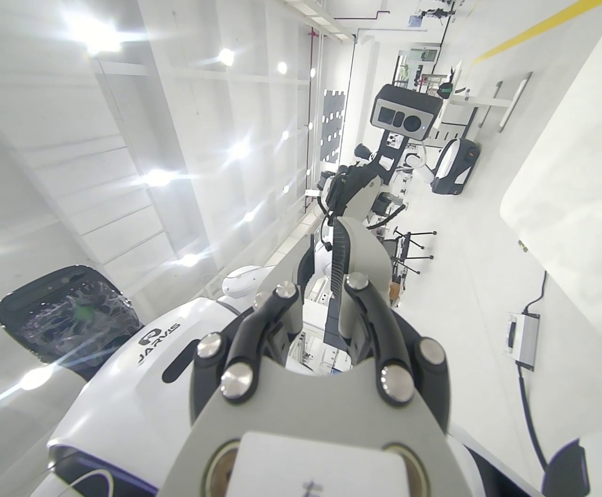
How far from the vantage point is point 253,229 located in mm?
6970

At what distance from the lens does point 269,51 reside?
18.770 ft

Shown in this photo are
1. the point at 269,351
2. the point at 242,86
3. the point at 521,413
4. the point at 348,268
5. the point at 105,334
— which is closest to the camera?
the point at 269,351

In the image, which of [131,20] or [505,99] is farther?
[131,20]

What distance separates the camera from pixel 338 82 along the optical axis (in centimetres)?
805.0

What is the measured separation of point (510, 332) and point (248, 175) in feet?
20.794

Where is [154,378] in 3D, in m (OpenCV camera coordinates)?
(-0.252, 0.222, 0.321)

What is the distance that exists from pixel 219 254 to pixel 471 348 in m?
5.945

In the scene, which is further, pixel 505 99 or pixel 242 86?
pixel 242 86

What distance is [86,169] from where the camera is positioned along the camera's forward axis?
337.5 cm

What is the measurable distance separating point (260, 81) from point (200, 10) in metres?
1.748

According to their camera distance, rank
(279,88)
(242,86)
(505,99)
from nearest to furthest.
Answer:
(505,99) < (242,86) < (279,88)

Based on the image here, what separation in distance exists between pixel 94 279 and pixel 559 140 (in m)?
1.013

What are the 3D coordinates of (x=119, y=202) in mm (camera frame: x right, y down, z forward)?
(-3649, -557, 3830)

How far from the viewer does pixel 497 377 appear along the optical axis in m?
1.333

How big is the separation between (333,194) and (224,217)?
626.6 centimetres

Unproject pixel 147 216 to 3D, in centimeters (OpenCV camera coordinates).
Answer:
(-348.9, -32.4, 426.6)

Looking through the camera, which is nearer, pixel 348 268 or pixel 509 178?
pixel 348 268

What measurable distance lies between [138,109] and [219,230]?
299.3 cm

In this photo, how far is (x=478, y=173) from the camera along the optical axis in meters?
2.460

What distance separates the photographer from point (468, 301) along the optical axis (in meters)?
1.937

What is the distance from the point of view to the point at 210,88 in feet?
15.385

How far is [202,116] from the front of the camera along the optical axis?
15.389 ft
